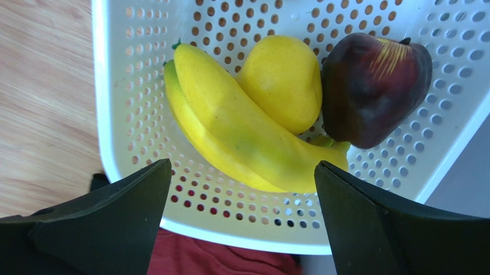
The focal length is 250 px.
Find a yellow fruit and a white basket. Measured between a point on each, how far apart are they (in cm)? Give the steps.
Yellow fruit: at (278, 76), depth: about 16.6 cm
White basket: at (234, 215), depth: about 22.2 cm
Offset in the image plane: about 11.5 cm
Depth offset = 22.2 - 16.6 = 5.6 cm
Straight-line distance = sqrt(offset in the image plane^2 + depth offset^2) = sqrt(11.5^2 + 5.6^2) = 12.8 cm
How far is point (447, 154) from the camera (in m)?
0.161
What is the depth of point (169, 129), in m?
0.242
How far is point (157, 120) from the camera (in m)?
0.224
